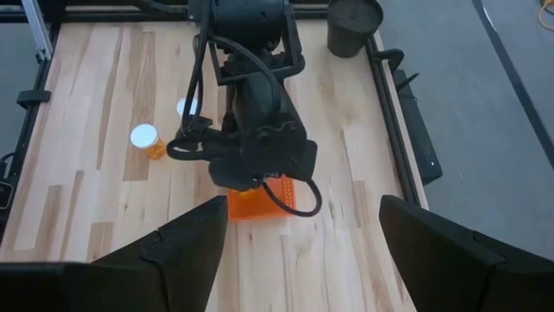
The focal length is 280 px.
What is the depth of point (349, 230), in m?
0.516
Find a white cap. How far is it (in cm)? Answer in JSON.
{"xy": [144, 133], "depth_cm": 49.3}
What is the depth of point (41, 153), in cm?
53.3
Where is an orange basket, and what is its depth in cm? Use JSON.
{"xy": [251, 204], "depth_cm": 52.2}
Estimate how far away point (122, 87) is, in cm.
60.2
